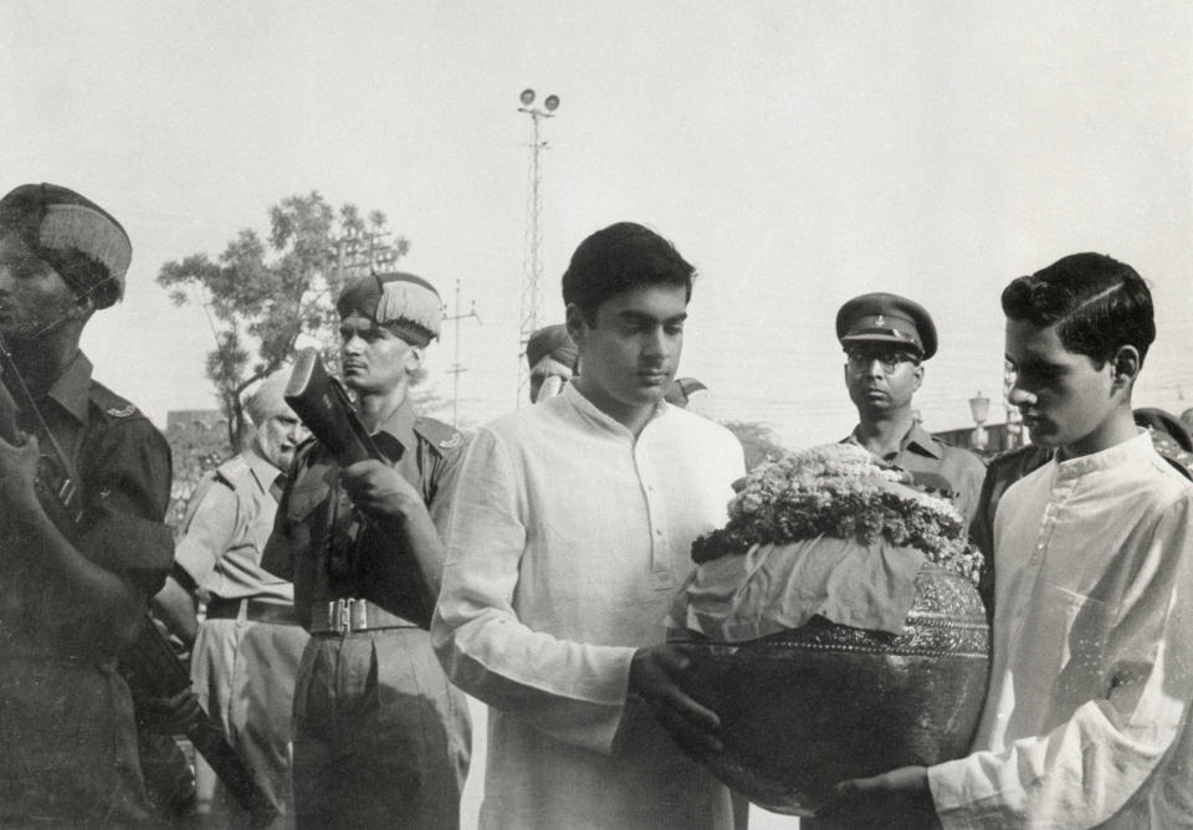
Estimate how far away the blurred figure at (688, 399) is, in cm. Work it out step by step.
Edge pixels: (666, 391), (710, 406)
Real size ≈ 23.3 cm
Size in the image = √((710 - 666)² + (406 - 391)²) = 46 px
Focal length ≈ 1250 px
Depth = focal length × real size / size in the image = 1250 × 23.3 / 46 = 633.2 cm
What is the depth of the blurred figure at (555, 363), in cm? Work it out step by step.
Edge pixels: (552, 324), (551, 397)
Real size ≈ 31.5 cm
Size in the image = √((552 - 551)² + (397 - 324)²) = 73 px
Depth = focal length × real size / size in the image = 1250 × 31.5 / 73 = 539.4 cm
